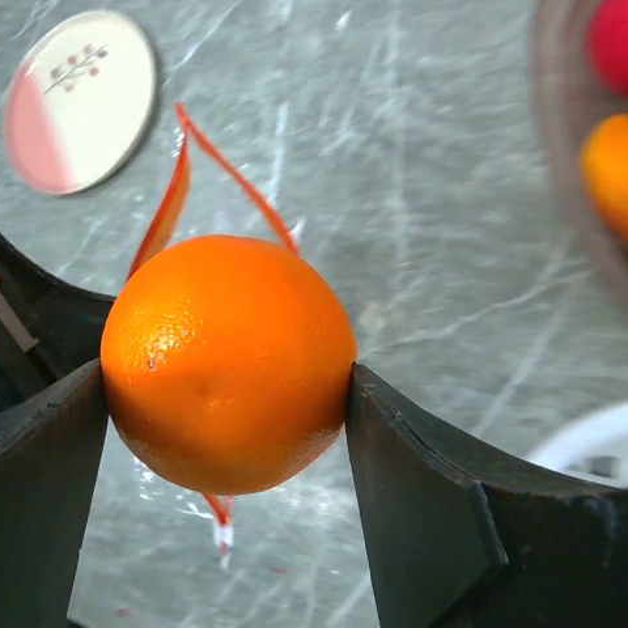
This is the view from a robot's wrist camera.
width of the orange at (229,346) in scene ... 6.6 cm.
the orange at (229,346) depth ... 12.4 cm.
